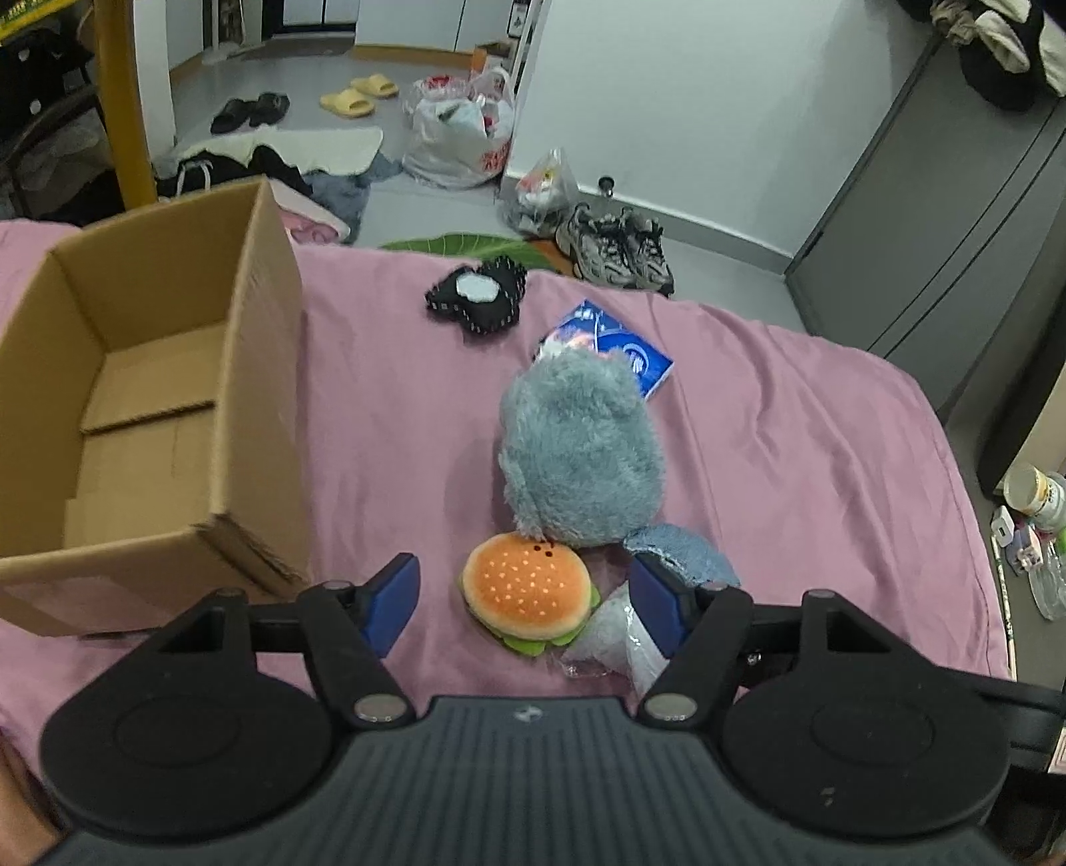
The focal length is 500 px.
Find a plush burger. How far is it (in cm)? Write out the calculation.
Position in the image: (526, 586)
Edges: (489, 631), (567, 546)
Size in pixels = √((567 − 489)² + (631 − 546)²) = 115 px
Real size ≈ 5.1 cm
Distance = focal length × real size / size in pixels = 500 × 5.1 / 115 = 22.2 cm
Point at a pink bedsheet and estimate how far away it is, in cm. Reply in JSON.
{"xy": [799, 433], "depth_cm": 31.7}
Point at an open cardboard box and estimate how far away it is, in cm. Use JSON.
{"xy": [132, 414], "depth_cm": 22.3}
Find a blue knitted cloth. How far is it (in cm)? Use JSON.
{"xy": [687, 549], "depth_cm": 20.6}
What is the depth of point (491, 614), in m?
0.201
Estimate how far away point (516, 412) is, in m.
0.205
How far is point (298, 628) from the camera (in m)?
0.085
